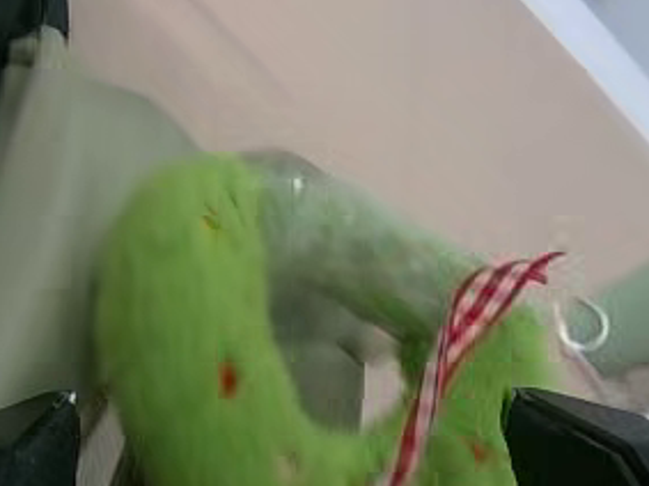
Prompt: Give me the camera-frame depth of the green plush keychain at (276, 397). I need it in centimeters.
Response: 11.2 cm

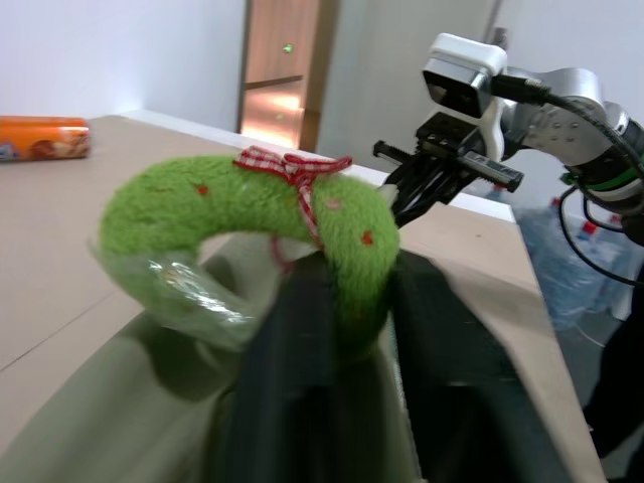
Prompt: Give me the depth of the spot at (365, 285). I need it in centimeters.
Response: 8.4 cm

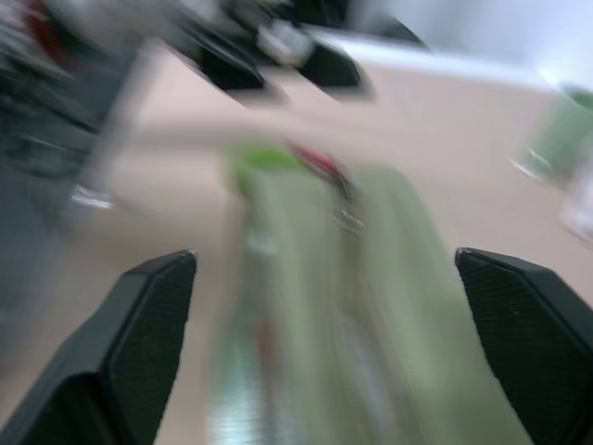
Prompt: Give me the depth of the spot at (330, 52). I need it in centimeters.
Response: 24.6 cm

